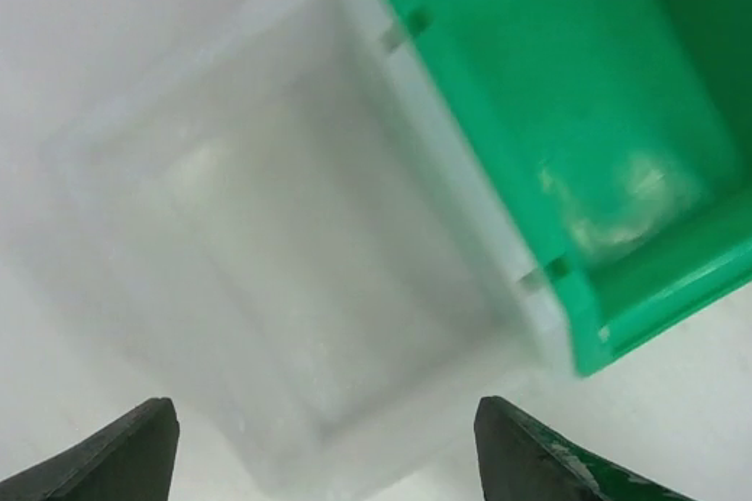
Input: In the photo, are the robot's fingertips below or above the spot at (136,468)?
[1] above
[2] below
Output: [1] above
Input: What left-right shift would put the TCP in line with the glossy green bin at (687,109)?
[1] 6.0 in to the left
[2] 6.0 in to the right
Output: [2] 6.0 in to the right
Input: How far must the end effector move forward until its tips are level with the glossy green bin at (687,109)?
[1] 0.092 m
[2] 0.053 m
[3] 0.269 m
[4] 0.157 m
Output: [4] 0.157 m
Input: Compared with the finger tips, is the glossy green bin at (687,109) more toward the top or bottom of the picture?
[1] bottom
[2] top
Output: [2] top
